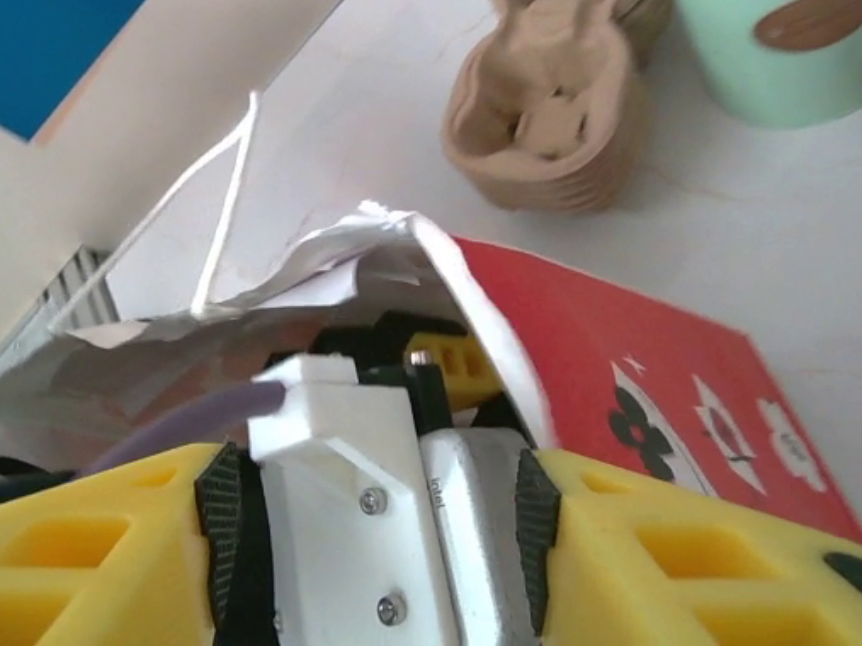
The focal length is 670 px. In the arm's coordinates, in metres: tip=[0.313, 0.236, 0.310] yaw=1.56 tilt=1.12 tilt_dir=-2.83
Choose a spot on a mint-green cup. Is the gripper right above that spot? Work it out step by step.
Mint-green cup: at (798, 0)
Going straight down, the gripper lands at: (502, 519)
Offset right in the image ≈ 0.106 m
Offset up in the image ≈ 0.231 m
Image right, in the arm's axes = (cos(yaw), sin(yaw)) = (cos(1.56), sin(1.56)) = (0.011, 1.000)
Image up, in the arm's axes = (-sin(yaw), cos(yaw)) = (-1.000, 0.011)
Move = offset right × image right + offset up × image up = 0.106 × (0.011, 1.000) + 0.231 × (-1.000, 0.011) = (-0.230, 0.109) m
Goal = tip + move = (0.313, 0.236) + (-0.230, 0.109) = (0.083, 0.345) m
Length of the move = √((-0.230)² + 0.109²) = 0.255 m
Lined up (within 0.02 m)? 0.255 ≥ 0.02, so no
